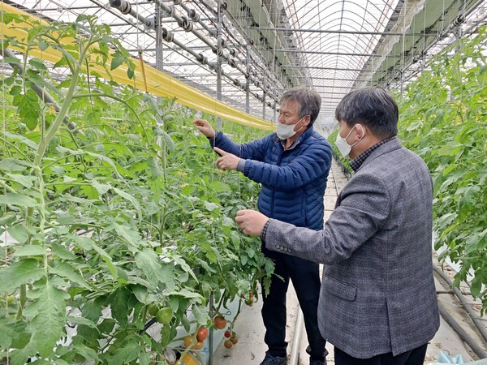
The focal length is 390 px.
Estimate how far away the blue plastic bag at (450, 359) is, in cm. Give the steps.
Opposite edges: (438, 356), (463, 358)
True size: about 11.6 cm
Size in pixels = sqrt((463 - 438)^2 + (358 - 356)^2) = 25 px
Depth = focal length * true size / size in pixels = 390 * 11.6 / 25 = 181.0 cm
